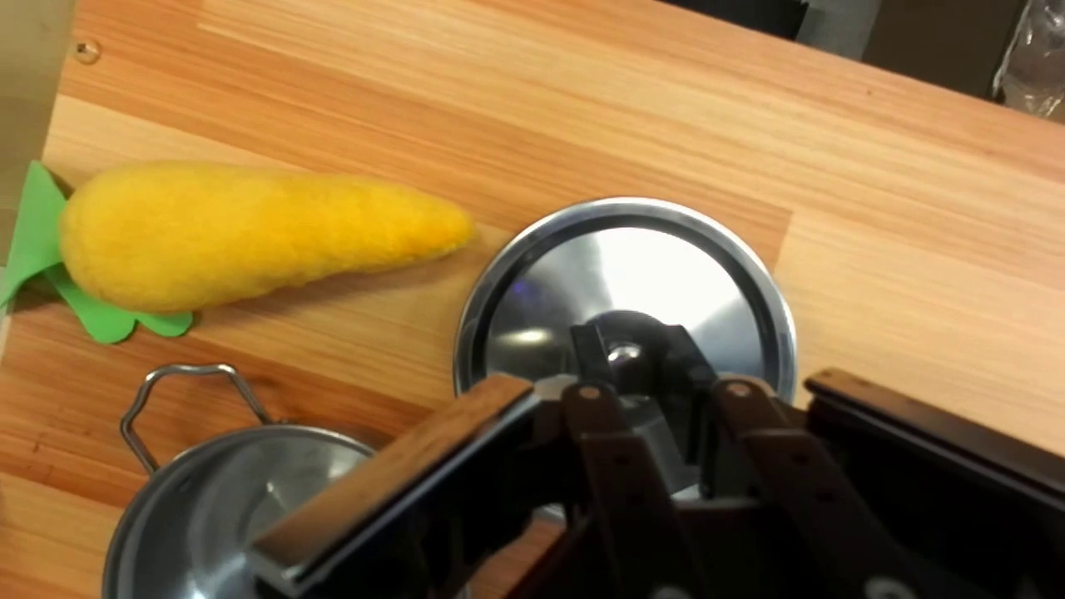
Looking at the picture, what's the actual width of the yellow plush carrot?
~3.4 centimetres
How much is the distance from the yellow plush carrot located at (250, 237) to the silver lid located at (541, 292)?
~8.0 centimetres
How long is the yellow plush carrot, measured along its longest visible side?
~10.2 centimetres
